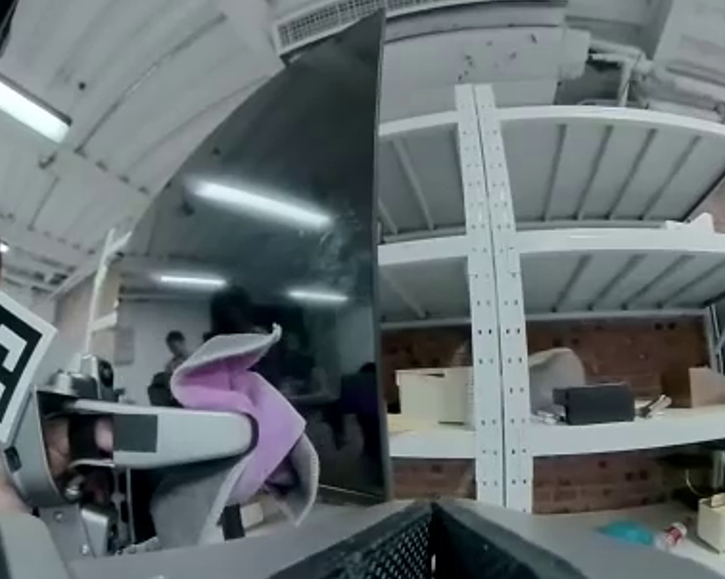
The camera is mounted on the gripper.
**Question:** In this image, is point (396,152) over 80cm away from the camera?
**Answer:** Yes.

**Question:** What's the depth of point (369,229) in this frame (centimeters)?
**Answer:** 30.7

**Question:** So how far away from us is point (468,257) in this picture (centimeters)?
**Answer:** 63.6

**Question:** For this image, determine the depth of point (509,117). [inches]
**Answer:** 29.8

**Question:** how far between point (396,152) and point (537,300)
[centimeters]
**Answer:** 73.6

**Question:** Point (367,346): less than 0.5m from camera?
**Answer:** Yes.

